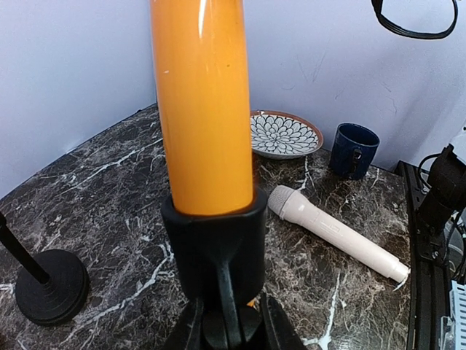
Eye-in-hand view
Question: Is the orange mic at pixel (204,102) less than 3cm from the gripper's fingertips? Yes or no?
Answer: No

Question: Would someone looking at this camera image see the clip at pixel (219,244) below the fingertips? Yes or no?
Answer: No.

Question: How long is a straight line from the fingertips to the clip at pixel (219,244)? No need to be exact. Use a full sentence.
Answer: The clip at pixel (219,244) lies roughly 4cm from the fingertips.

